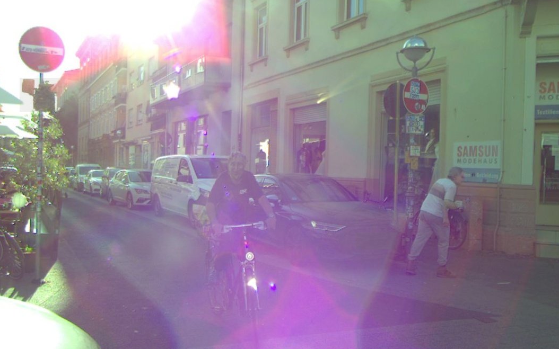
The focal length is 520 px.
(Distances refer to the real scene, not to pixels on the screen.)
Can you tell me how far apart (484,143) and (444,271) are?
362cm

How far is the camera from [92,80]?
180 ft

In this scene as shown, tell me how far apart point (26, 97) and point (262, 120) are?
13494mm

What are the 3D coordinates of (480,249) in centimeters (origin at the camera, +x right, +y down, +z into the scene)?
(365, 132, 1011)

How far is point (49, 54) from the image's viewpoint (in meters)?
6.55

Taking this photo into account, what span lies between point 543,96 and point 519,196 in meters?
2.13

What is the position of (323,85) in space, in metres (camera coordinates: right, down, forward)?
(1.26, -2.53, 15.66)

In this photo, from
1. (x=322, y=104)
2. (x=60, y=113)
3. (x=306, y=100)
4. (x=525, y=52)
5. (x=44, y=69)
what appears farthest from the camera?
(x=60, y=113)

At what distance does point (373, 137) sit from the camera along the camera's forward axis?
45.6 ft

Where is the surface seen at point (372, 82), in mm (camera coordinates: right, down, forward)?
(2338, -2273, 13839)

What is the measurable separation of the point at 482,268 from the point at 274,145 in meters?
10.6

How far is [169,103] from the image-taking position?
28.4 meters

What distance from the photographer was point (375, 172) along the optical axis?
45.8 ft

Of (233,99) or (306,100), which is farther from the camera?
(233,99)

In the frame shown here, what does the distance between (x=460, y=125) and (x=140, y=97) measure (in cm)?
2818

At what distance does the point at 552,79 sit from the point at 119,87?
114 ft

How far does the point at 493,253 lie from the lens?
32.3 feet

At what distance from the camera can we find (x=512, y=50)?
10336mm

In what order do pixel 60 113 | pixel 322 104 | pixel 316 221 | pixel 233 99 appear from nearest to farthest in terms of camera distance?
pixel 316 221 → pixel 322 104 → pixel 233 99 → pixel 60 113

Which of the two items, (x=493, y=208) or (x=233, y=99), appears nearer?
(x=493, y=208)

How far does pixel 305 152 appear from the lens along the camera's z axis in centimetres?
2073

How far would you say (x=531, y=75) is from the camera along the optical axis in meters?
11.0

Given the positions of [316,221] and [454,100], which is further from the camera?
[454,100]
